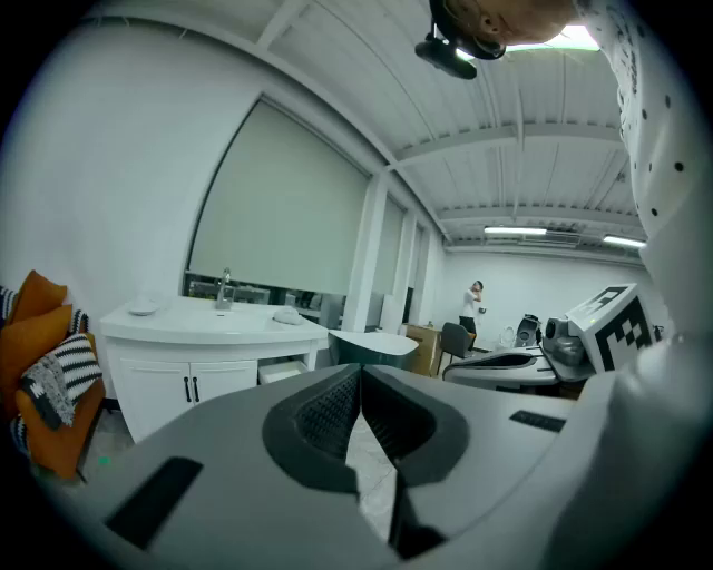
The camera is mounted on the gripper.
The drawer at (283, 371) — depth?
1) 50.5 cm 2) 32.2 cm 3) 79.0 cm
3
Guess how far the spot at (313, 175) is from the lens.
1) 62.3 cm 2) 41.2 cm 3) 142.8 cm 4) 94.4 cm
3
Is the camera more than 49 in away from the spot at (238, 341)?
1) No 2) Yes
1
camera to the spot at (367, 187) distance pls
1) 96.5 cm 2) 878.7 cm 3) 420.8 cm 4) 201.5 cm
4
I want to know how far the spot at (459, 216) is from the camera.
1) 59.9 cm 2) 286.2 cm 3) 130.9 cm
2
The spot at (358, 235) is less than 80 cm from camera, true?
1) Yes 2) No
2
